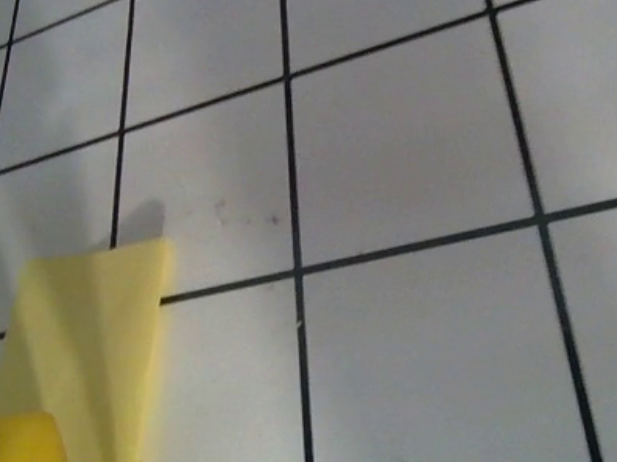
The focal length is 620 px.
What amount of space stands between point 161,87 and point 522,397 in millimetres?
239

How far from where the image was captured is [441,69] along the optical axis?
0.865ft

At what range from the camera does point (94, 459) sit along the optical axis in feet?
0.894

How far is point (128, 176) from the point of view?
322 mm

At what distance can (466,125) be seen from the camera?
0.250 m

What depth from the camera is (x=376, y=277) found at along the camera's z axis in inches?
9.64

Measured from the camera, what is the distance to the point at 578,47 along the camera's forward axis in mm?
240

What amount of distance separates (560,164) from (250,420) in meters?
0.157

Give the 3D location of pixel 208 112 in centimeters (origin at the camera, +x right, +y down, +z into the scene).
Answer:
(-5.1, -6.0, 31.3)

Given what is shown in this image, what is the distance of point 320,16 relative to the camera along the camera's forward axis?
304mm

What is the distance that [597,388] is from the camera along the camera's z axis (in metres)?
0.198

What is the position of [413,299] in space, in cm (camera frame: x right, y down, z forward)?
(4.1, 2.6, 23.5)

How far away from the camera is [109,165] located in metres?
0.330

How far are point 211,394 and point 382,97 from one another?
148mm

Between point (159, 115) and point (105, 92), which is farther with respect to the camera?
point (105, 92)

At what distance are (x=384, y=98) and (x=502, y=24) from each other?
0.197 ft

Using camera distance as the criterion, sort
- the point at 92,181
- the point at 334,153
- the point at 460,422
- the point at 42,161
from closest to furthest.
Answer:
the point at 460,422, the point at 334,153, the point at 92,181, the point at 42,161

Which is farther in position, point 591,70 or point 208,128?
point 208,128

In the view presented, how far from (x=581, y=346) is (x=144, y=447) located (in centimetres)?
18.0

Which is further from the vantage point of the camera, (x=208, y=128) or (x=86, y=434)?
(x=208, y=128)

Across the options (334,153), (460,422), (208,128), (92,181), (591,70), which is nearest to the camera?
(460,422)

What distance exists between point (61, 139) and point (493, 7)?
0.798 ft

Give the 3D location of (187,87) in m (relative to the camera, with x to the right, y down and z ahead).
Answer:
(-0.063, -0.076, 0.326)
